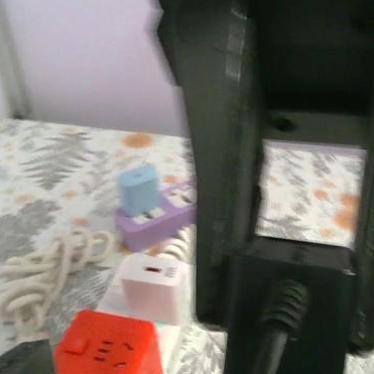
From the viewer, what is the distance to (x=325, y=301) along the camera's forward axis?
0.280 ft

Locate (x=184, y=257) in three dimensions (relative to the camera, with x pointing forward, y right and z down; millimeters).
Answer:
(452, -1, 74)

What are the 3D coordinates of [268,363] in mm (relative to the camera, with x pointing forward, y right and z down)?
(84, 16, 35)

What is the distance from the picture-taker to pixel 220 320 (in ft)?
0.323

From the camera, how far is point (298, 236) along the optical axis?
49.3 centimetres

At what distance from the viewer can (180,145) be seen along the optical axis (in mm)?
670

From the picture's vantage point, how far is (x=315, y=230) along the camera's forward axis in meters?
0.500

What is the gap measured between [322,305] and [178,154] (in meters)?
0.569

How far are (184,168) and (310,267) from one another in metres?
0.532

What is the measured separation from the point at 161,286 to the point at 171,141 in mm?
369

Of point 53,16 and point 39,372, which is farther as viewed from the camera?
point 53,16

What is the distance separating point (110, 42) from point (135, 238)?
1.203ft

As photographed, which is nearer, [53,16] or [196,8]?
[196,8]

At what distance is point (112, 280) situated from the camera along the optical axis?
16.24 inches

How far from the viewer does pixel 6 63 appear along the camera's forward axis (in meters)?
0.753

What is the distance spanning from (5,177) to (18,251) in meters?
0.161

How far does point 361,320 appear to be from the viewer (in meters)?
0.089

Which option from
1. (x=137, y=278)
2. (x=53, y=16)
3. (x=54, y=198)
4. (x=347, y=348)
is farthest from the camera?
(x=53, y=16)

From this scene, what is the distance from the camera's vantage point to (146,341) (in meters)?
0.288

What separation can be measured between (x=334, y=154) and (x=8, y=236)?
45.1 centimetres

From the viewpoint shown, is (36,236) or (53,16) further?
(53,16)

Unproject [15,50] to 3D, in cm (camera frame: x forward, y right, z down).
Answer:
(75.3, -28.3, -22.5)

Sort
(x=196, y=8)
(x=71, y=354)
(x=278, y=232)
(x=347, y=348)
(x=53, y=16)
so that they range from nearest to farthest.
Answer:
(x=347, y=348), (x=196, y=8), (x=71, y=354), (x=278, y=232), (x=53, y=16)
